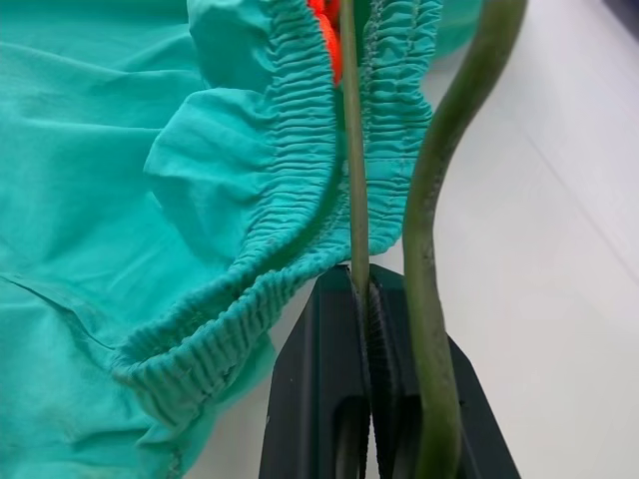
Judging by eye, pixel <377, 299> is 7.4cm from the camera.
Pixel <305, 53> has a depth from the camera of 11.2cm.
The direct distance between pixel <305, 53> and pixel <377, 299> works out to 7.6cm.
The range from the camera to pixel <319, 31> is 11.0cm.
In the depth comparison of pixel <274, 417> and pixel <190, 159>, the closer one is pixel <274, 417>.
Taking depth into account, pixel <274, 417> and pixel <52, 282> are 9.9cm apart.
Measured from the camera, the closer of pixel <617, 275> and pixel <52, 282> is pixel <52, 282>.
